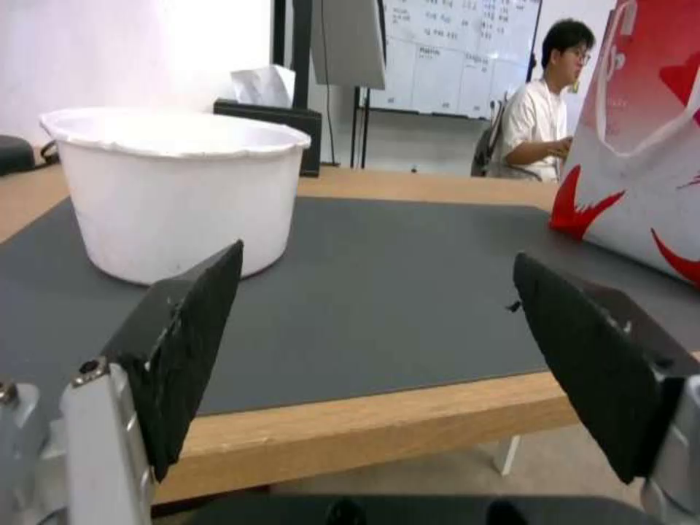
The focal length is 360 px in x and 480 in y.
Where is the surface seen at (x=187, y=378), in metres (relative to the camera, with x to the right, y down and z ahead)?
(-0.042, 0.022, 0.092)

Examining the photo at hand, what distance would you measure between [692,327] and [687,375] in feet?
1.26

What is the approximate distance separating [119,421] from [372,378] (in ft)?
0.62

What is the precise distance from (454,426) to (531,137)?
2.17 m

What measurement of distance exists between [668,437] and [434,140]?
132.24 inches

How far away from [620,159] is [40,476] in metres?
0.59

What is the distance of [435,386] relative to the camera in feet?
0.80

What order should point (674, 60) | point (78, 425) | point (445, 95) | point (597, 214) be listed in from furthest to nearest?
point (445, 95), point (597, 214), point (674, 60), point (78, 425)

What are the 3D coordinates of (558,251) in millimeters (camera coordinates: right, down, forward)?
(298, -15, 498)

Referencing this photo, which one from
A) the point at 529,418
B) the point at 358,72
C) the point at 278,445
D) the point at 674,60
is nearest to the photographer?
the point at 278,445

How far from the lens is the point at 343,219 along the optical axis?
50.3 cm

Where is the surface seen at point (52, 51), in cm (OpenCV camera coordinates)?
(-54.9, -29.8, 64.9)

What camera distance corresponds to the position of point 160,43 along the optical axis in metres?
0.69

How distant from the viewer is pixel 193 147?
445 millimetres

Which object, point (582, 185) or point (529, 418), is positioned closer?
point (529, 418)

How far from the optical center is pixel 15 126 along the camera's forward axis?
2.180 ft

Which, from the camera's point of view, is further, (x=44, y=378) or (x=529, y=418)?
(x=529, y=418)

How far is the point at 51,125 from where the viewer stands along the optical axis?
278mm

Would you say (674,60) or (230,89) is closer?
(674,60)

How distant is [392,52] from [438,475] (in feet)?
7.76

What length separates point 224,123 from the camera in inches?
17.72

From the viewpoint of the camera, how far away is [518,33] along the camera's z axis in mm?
2976

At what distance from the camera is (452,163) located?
10.992ft
